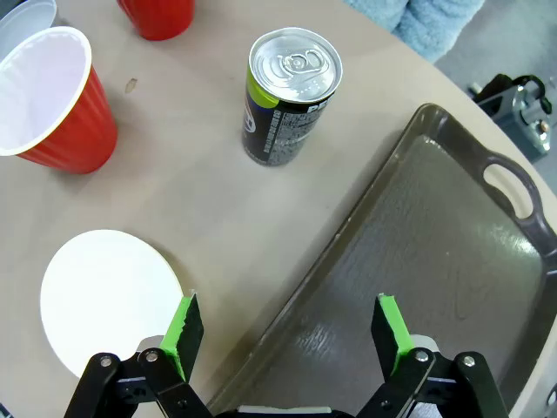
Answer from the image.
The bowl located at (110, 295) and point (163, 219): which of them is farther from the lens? Point (163, 219)
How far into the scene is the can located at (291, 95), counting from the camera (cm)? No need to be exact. ~15 cm
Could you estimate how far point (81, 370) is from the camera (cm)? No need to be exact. ~17 cm
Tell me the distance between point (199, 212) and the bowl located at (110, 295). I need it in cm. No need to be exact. ~10 cm
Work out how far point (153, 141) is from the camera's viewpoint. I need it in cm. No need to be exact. ~26 cm
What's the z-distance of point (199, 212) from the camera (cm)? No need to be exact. ~25 cm
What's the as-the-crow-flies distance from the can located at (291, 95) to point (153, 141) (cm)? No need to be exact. ~16 cm
